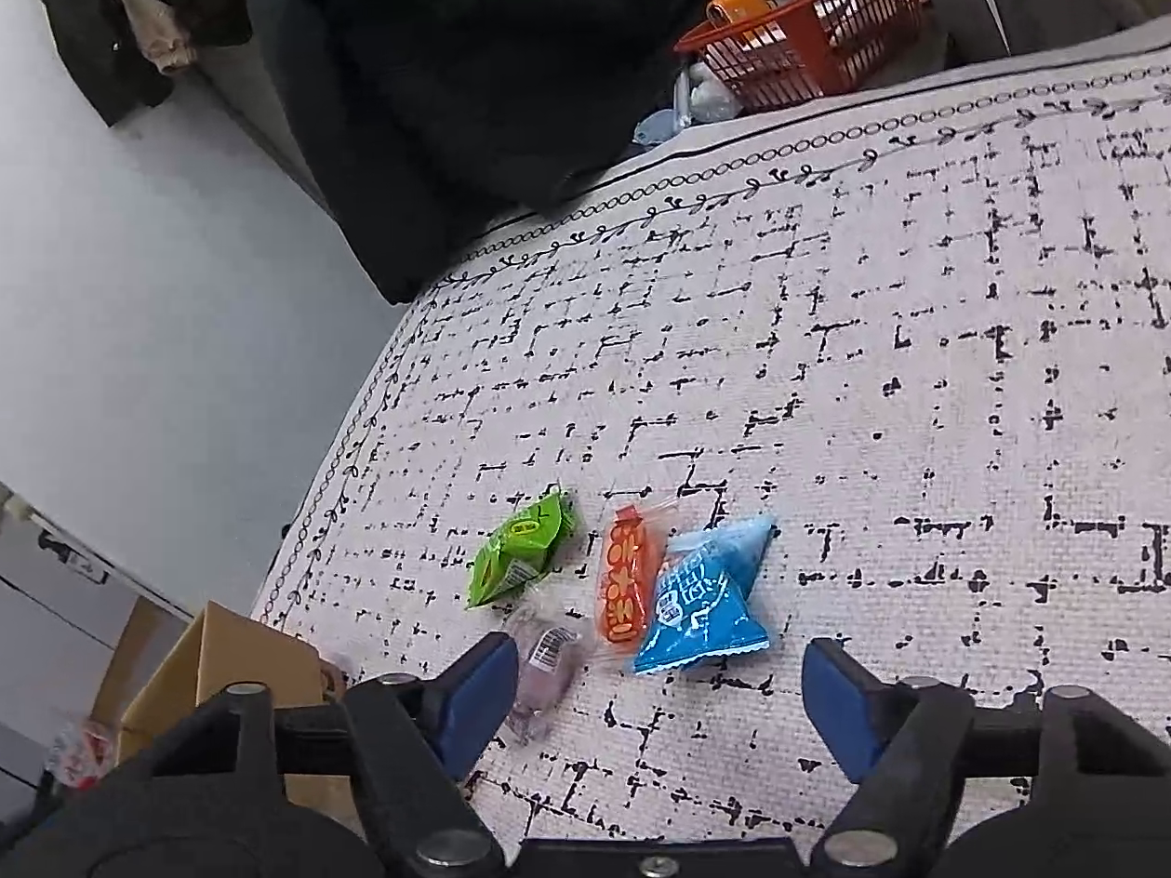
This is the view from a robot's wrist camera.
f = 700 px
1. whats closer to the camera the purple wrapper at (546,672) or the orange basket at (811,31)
The purple wrapper.
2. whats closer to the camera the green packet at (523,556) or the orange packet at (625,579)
The orange packet.
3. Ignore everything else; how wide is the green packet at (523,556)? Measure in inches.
1.2 inches.
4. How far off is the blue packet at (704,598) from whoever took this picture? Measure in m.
0.222 meters.
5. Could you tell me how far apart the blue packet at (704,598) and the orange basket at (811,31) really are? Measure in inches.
14.8 inches.
